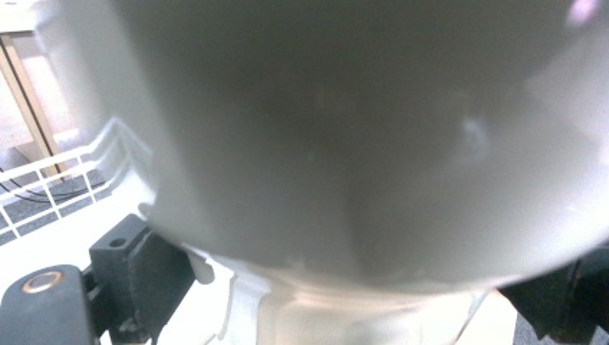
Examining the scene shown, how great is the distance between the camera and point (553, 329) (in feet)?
0.228

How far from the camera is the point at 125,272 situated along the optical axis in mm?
65

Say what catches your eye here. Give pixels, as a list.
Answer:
- tumbler (345, 144)

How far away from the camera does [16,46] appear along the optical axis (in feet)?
3.776

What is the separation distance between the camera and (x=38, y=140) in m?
1.318

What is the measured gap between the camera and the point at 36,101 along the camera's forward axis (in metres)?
1.250

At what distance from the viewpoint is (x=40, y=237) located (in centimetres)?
23.2

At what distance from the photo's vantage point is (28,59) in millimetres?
1190

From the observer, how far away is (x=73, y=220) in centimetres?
25.0
